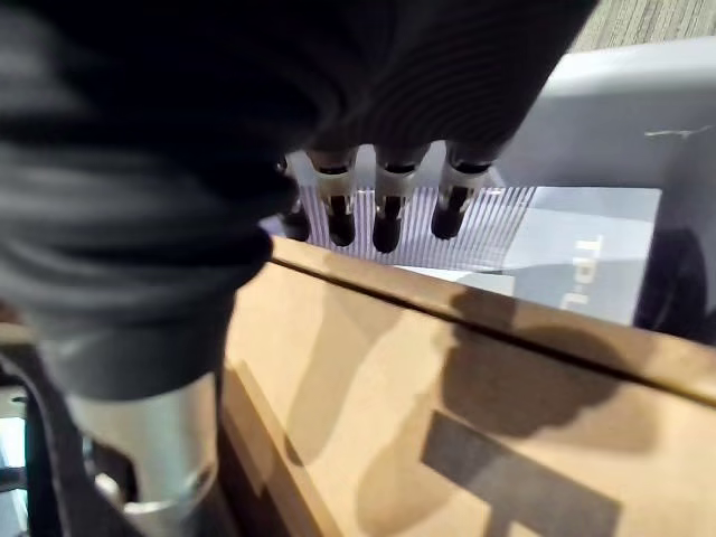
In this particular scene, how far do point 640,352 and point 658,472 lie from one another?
0.81 inches

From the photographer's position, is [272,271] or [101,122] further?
[272,271]

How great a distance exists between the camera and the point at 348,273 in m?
0.101

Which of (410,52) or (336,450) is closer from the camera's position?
(410,52)

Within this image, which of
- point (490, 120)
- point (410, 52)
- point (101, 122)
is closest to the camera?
point (101, 122)

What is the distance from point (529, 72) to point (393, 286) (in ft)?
0.188

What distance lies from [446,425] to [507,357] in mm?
21

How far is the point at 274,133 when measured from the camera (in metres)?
0.053

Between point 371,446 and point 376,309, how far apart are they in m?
0.035

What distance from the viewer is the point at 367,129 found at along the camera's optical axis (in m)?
0.090

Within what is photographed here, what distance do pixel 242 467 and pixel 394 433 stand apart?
53 millimetres

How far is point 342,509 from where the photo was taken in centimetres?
8.8

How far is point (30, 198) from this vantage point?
0.147 feet

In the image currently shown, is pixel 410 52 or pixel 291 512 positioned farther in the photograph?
pixel 291 512

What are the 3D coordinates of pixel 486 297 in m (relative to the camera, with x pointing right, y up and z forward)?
(0.038, -0.003, 0.092)

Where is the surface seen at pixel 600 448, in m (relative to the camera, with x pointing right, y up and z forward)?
(0.049, -0.031, 0.067)

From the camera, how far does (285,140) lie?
0.056m

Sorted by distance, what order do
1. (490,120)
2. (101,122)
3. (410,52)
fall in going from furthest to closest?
(490,120) > (410,52) > (101,122)

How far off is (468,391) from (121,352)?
0.070 meters

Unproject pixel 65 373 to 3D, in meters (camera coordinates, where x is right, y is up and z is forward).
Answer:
(-0.045, -0.014, 0.058)

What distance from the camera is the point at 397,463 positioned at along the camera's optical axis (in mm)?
85

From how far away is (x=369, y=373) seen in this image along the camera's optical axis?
0.306ft

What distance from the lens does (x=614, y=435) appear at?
2.59 inches
